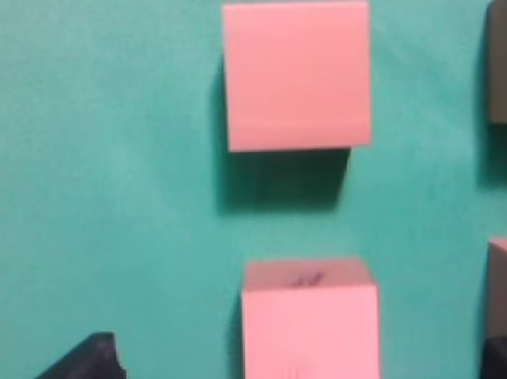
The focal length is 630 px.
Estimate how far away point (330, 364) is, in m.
0.14
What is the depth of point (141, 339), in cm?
16.7
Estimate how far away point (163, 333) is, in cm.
16.7
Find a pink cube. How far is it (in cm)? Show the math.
Location: (308, 311)
Opposite edges: (244, 346), (378, 341)
Size in pixels = √((378 - 244)² + (346 - 341)²) = 134 px
Actual size ≈ 3.0 cm
Distance from the camera = focal length × actual size / size in pixels = 630 × 3.0 / 134 = 14.1 cm
